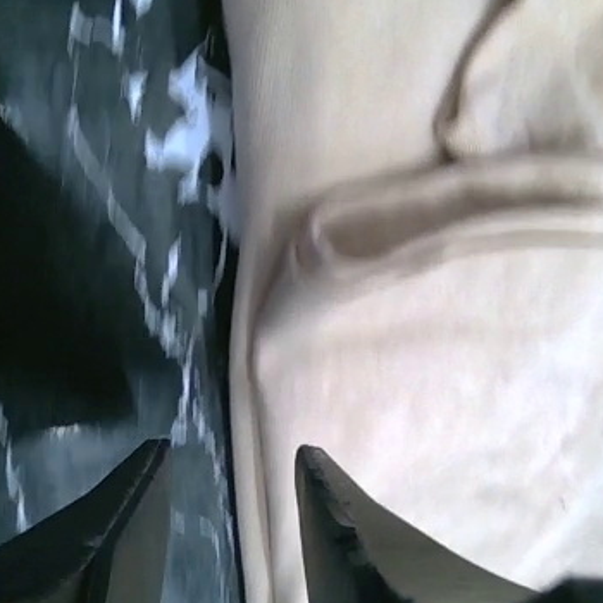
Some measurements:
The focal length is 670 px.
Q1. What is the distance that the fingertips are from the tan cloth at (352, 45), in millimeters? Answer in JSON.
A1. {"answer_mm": 91}

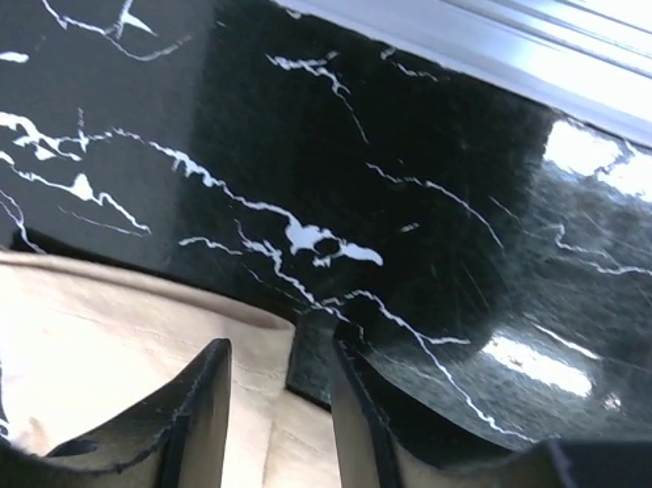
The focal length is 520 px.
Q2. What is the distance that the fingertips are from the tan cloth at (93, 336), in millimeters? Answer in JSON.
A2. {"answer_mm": 70}

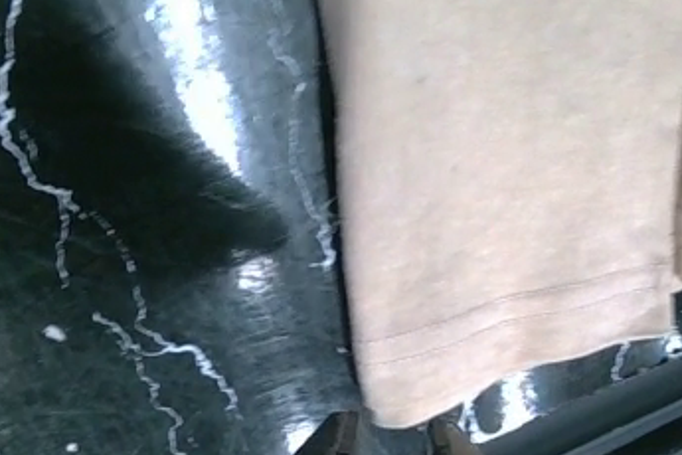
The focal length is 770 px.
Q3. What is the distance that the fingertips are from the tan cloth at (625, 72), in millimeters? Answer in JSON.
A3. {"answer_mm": 110}

